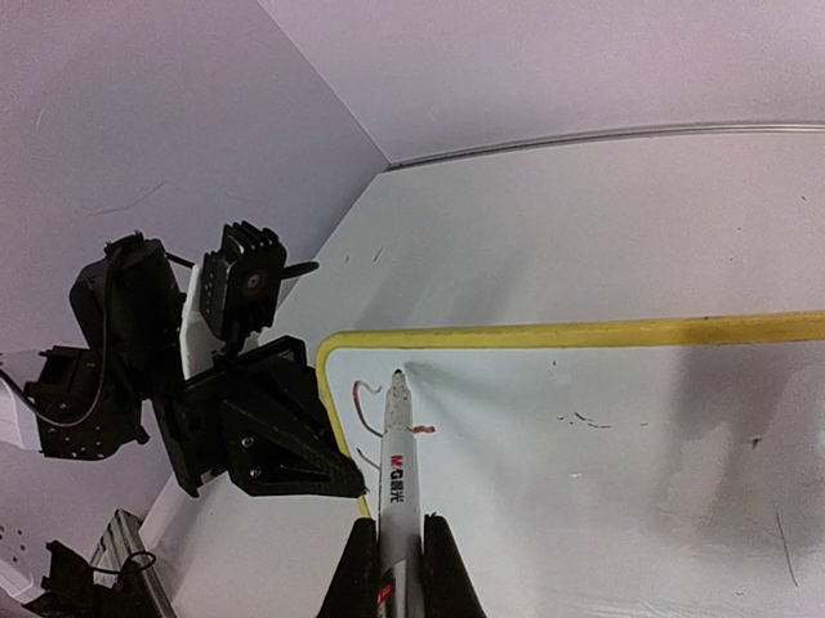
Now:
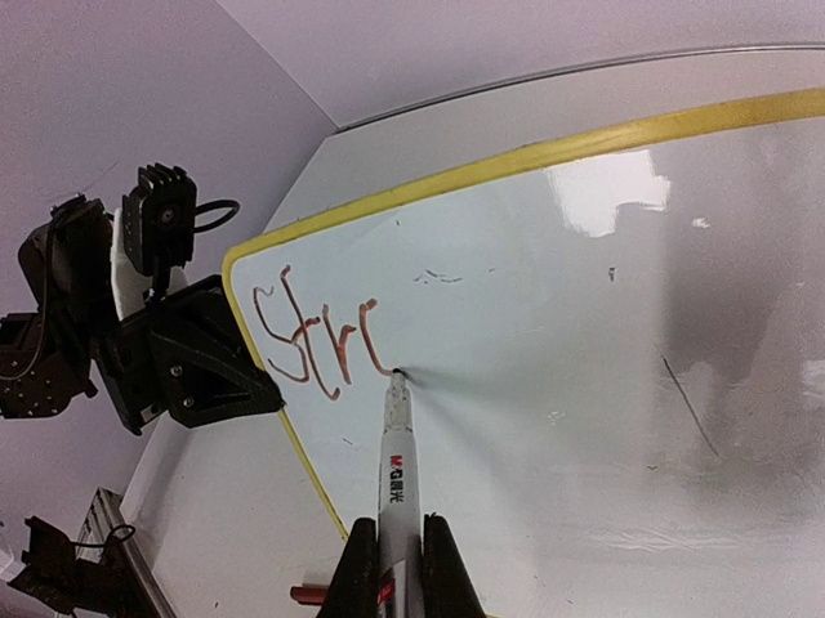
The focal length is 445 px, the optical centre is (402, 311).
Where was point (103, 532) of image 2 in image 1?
[120, 555]
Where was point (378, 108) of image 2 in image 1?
[434, 149]
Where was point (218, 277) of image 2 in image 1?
[293, 343]
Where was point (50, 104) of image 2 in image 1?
[99, 115]
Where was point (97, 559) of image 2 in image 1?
[111, 583]
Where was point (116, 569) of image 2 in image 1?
[134, 597]
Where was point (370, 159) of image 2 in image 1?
[427, 204]
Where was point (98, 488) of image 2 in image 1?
[117, 509]
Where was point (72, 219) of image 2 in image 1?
[132, 263]
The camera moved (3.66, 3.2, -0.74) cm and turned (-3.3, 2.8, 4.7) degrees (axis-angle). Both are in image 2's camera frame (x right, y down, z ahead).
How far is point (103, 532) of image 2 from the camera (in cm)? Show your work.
Match in image 1: (120, 555)
Lens distortion: too large to triangulate
Depth by eye: about 47.6 cm
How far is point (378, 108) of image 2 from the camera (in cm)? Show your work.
Match in image 1: (434, 149)
Lens distortion: too large to triangulate
Depth by eye: about 71.3 cm
